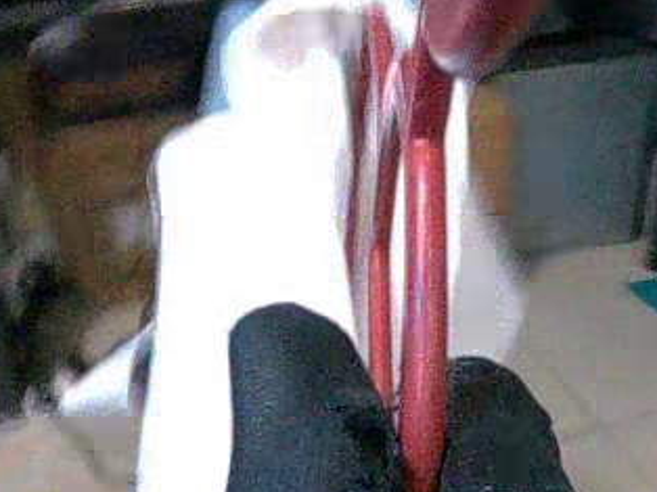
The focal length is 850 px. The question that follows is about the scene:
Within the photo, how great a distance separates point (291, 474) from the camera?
0.211ft

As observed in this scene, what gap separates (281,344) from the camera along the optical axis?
83mm

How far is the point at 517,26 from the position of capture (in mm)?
71

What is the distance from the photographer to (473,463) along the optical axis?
0.068 meters

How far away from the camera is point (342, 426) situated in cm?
6.9

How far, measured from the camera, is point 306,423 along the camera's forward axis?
0.070 m

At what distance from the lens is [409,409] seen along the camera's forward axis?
7.4 cm

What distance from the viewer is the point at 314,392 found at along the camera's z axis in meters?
0.074
